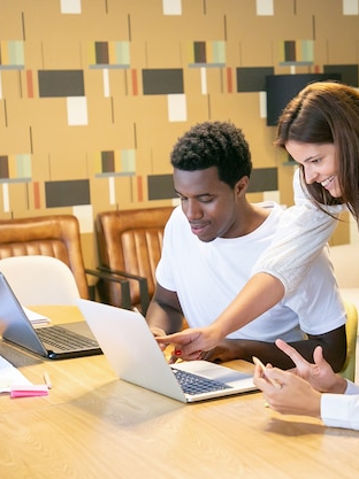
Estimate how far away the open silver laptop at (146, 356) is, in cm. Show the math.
Edges: (76, 299), (246, 392)
True size ≈ 40.5 cm
Size in pixels = √((246 - 76)² + (392 - 299)²) = 194 px
Focal length ≈ 940 px
Depth = focal length × true size / size in pixels = 940 × 40.5 / 194 = 196.2 cm
